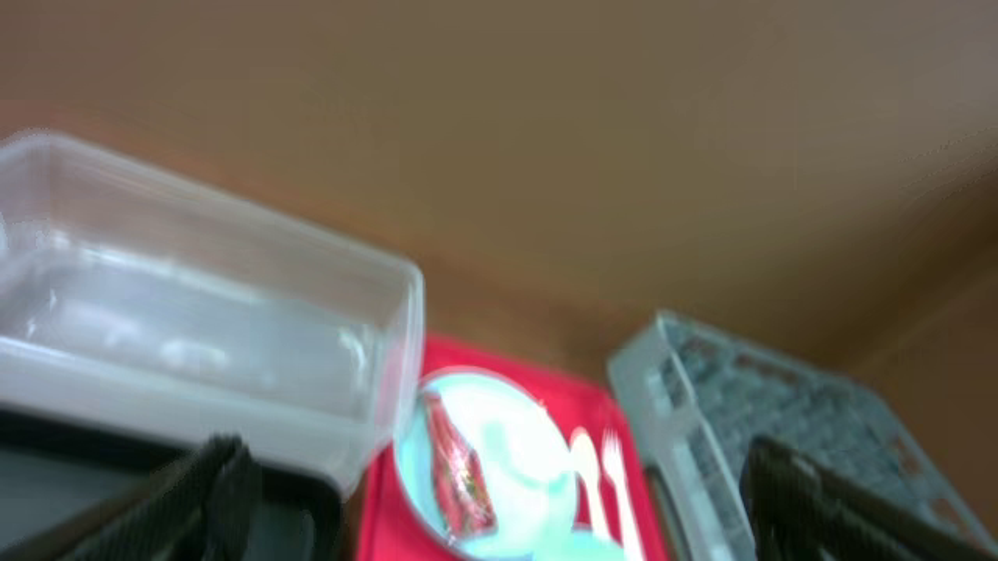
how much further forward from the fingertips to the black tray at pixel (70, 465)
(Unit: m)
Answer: About 0.165 m
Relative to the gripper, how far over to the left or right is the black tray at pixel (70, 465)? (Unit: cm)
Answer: Left 27.5 cm
